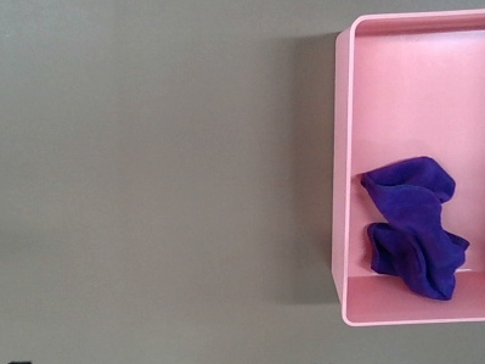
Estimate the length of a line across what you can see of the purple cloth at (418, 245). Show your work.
True span ≈ 15.9 cm
Endpoints: (408, 159), (424, 295)
Apparent span = √((424 - 408)² + (295 - 159)²) = 137 px
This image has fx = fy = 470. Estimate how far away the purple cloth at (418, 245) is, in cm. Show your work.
Distance = focal length × true span / apparent span = 470 × 15.9 / 137 = 54.5 cm
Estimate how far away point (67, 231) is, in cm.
60.2
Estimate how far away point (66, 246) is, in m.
0.609
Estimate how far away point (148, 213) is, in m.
0.591
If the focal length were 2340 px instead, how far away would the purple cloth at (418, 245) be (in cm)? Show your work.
Distance = focal length × true span / apparent span = 2340 × 15.9 / 137 = 271.6 cm
